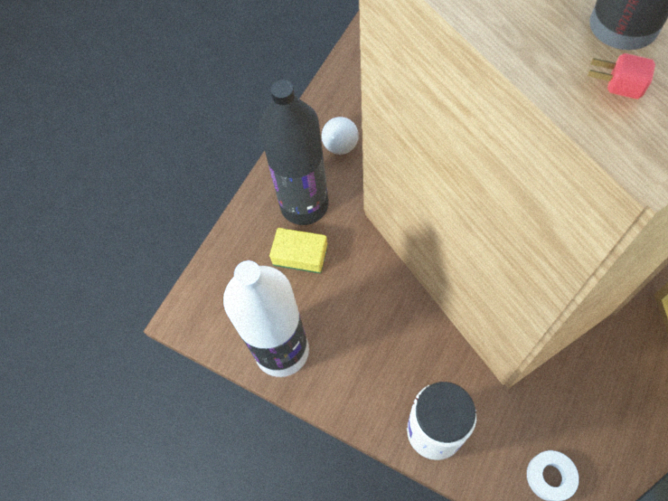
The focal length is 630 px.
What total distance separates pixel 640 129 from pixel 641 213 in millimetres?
70

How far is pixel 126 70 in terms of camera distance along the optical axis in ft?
7.516

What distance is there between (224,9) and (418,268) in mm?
1766

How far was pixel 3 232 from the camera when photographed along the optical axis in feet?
6.639

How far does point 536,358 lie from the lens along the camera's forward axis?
841mm

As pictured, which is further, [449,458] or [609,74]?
[449,458]

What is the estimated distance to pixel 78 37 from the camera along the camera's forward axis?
7.797 feet

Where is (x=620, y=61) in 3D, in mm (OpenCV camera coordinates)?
(225, -148, 497)

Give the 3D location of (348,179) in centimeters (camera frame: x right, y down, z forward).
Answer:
(2.6, -12.9, 114.1)

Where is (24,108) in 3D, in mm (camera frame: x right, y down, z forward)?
(-1112, -512, 2242)

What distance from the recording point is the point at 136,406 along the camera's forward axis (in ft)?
5.766

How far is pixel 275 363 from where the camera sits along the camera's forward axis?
923mm

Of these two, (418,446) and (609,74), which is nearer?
(609,74)

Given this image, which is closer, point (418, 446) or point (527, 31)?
point (527, 31)

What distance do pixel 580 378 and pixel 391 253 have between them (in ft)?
1.157

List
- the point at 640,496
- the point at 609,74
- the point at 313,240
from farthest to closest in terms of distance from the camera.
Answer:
the point at 313,240 > the point at 640,496 > the point at 609,74

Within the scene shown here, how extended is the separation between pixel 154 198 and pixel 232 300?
1377 millimetres

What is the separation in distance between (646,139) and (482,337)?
1.603 ft

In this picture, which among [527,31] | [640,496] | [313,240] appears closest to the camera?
[527,31]

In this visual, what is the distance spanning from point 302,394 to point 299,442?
773 mm

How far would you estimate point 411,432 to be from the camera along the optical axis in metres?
0.878

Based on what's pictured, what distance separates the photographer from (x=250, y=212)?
112.3cm

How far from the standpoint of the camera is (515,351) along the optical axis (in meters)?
0.846
